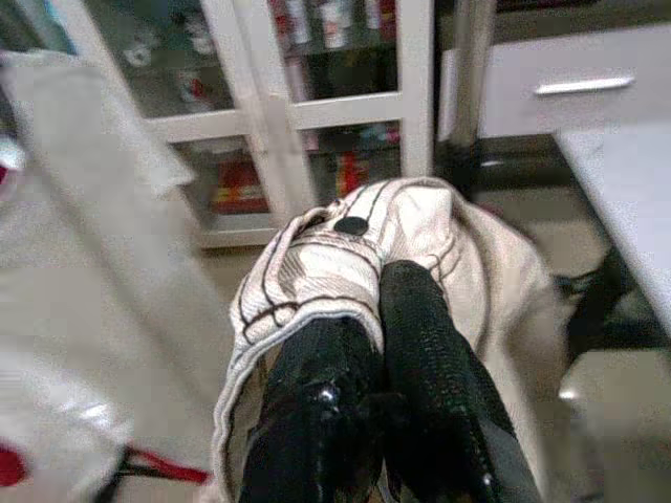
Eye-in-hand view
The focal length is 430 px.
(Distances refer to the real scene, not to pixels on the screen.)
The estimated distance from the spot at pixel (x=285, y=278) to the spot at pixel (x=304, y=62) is 902 mm.
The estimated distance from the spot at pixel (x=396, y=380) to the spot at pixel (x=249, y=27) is 867 mm.
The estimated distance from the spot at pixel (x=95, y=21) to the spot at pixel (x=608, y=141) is 914 mm.
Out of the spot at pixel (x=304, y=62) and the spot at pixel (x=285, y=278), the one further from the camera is the spot at pixel (x=304, y=62).
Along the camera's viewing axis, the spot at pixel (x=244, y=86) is 869 mm out.
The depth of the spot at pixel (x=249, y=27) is 792 mm.
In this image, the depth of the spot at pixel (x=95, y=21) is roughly 817 mm.
